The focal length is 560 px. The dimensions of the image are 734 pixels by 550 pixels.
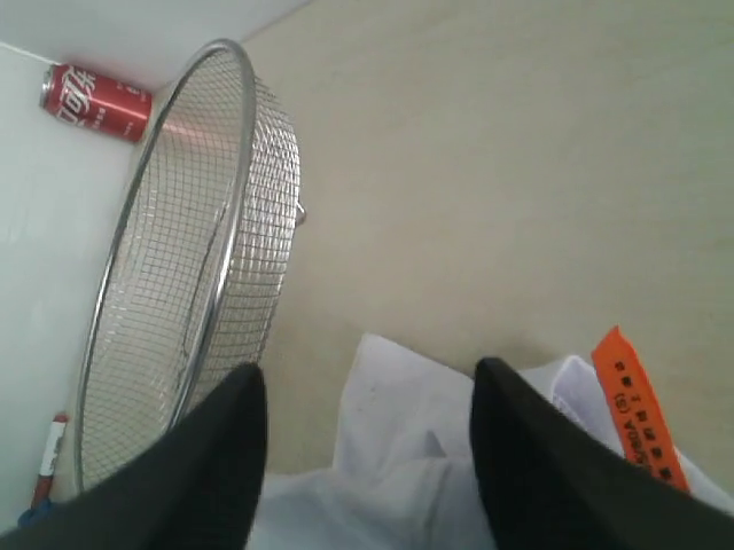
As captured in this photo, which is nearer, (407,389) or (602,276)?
(602,276)

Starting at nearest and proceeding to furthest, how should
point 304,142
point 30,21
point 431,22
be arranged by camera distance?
point 431,22, point 304,142, point 30,21

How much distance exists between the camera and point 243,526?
111 mm

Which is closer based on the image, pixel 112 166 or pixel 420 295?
pixel 420 295

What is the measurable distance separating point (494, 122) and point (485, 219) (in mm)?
43

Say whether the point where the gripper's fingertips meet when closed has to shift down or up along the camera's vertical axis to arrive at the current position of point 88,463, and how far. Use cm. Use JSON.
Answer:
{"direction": "down", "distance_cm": 11.2}

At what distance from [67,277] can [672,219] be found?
71.6cm

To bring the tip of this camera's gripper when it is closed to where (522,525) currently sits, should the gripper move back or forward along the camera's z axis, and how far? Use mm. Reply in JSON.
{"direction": "back", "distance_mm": 29}

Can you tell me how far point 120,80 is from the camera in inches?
27.07

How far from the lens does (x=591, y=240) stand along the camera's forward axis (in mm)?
194

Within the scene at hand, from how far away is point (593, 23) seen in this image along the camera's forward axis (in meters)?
0.213

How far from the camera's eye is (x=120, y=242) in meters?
0.459

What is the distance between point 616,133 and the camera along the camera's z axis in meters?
0.196

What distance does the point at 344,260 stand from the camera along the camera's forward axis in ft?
1.009

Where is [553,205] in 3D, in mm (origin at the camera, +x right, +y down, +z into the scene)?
(69, -17, 209)

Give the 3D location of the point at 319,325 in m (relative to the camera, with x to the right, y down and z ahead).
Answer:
(-0.025, 0.041, 0.313)

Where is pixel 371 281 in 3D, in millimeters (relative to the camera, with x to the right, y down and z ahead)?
(3, 15, 285)

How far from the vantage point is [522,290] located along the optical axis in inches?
8.33

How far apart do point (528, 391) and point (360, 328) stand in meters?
0.185

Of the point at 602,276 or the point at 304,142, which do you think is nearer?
the point at 602,276

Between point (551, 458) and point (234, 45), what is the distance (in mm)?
310

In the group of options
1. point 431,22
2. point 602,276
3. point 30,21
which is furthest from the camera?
point 30,21

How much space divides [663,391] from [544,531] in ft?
0.341

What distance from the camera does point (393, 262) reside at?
0.274 metres

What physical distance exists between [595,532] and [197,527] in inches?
2.05

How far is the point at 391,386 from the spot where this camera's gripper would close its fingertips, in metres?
0.139

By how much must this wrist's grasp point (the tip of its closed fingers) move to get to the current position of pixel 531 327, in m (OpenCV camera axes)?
(0.061, -0.005, 0.085)
